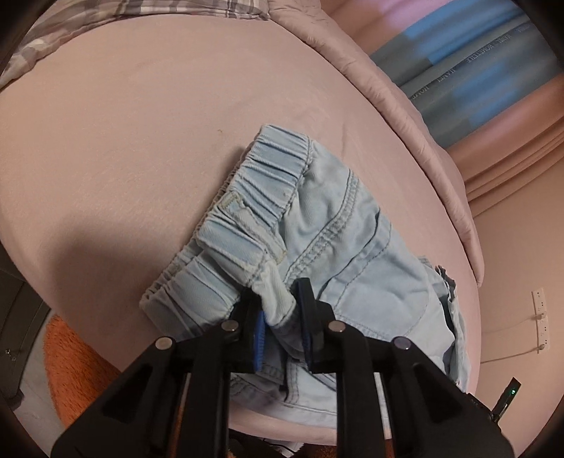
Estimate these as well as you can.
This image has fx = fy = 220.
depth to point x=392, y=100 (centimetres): 52.7
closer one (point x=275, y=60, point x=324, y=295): point x=324, y=295
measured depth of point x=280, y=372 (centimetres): 10.1
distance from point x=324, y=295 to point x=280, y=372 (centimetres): 5.5
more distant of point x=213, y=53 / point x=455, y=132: point x=455, y=132
